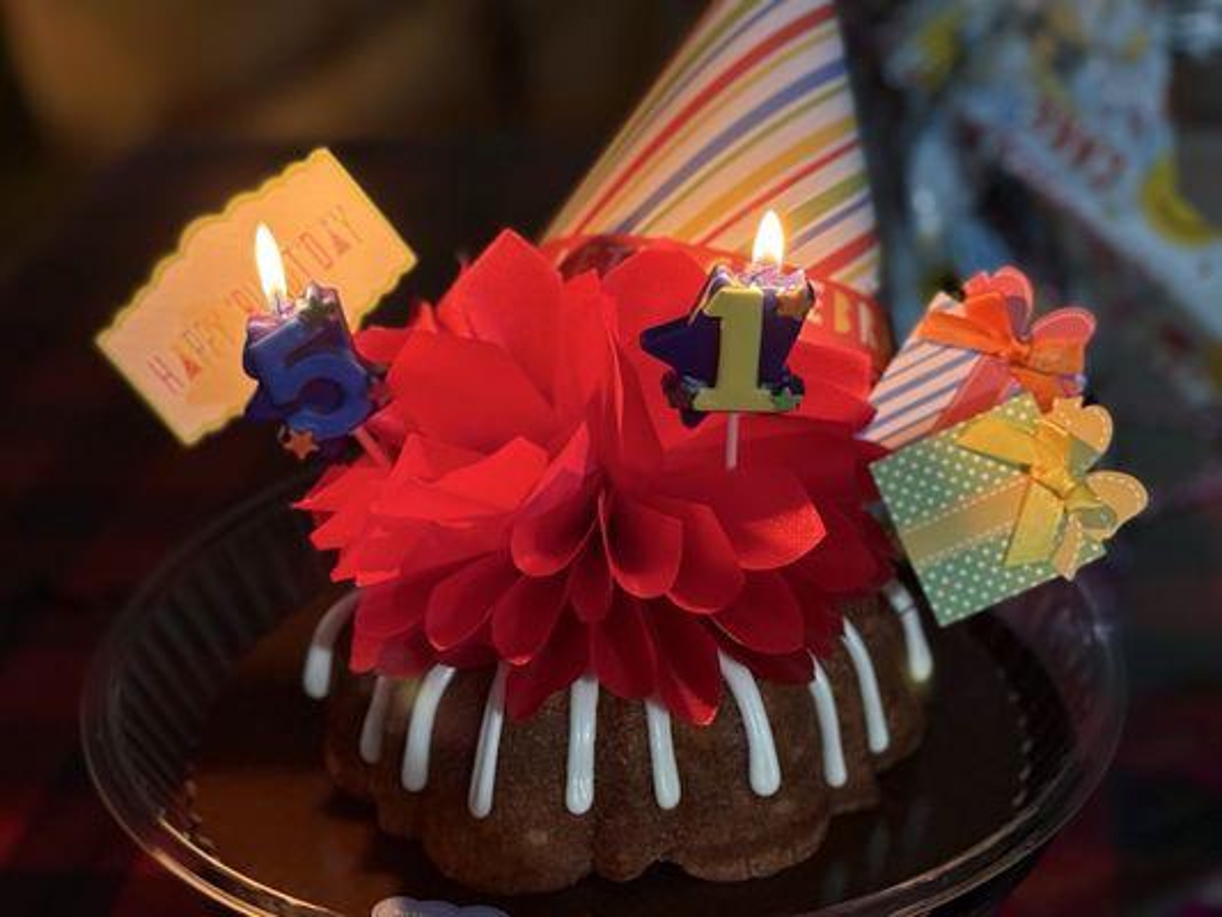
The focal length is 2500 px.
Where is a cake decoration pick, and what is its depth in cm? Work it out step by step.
Location: (228, 294)
Edge pixels: (134, 386), (363, 193)
Span in pixels = sqrt((363 - 134)**2 + (386 - 193)**2) = 299 px
Real span ~ 10.2 cm
Depth = focal length * real span / span in pixels = 2500 * 10.2 / 299 = 85.3 cm
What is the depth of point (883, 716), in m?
0.89
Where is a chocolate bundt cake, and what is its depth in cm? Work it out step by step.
Location: (622, 762)
Edge pixels: (333, 776), (915, 743)
Span in pixels = sqrt((915 - 333)**2 + (776 - 743)**2) = 583 px
Real span ~ 19.7 cm
Depth = focal length * real span / span in pixels = 2500 * 19.7 / 583 = 84.5 cm
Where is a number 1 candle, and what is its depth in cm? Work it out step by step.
Location: (737, 338)
Edge pixels: (691, 425), (782, 232)
Span in pixels = sqrt((782 - 691)**2 + (425 - 232)**2) = 213 px
Real span ~ 6.4 cm
Depth = focal length * real span / span in pixels = 2500 * 6.4 / 213 = 75.1 cm
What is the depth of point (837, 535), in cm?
82.3
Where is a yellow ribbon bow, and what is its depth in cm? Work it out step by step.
Location: (1060, 482)
Edge pixels: (1035, 422), (1083, 560)
Span in pixels = sqrt((1083 - 1035)**2 + (560 - 422)**2) = 146 px
Real span ~ 4.7 cm
Depth = focal length * real span / span in pixels = 2500 * 4.7 / 146 = 80.5 cm
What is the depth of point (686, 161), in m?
0.89
